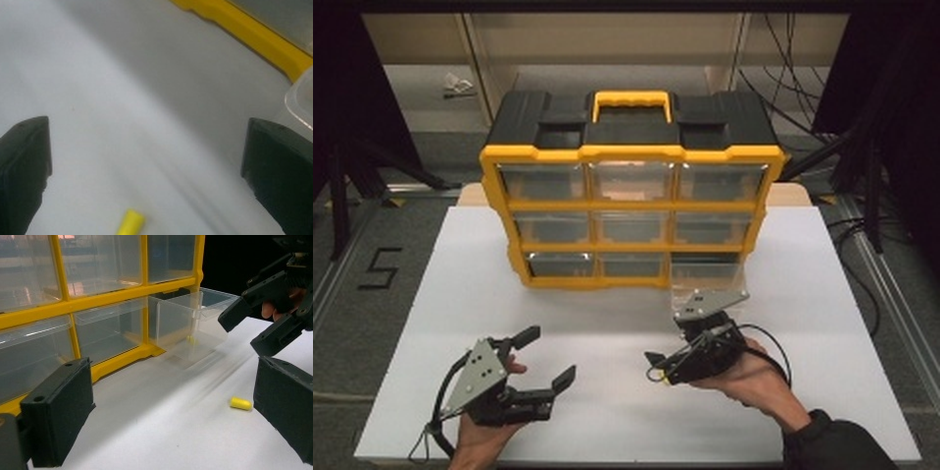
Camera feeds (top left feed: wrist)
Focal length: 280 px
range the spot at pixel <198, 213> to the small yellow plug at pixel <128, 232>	4.7 cm
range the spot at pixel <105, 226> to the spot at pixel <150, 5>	20.4 cm
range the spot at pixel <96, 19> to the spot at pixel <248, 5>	13.2 cm
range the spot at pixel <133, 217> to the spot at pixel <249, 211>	7.4 cm
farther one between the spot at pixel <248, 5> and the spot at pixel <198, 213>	the spot at pixel <248, 5>
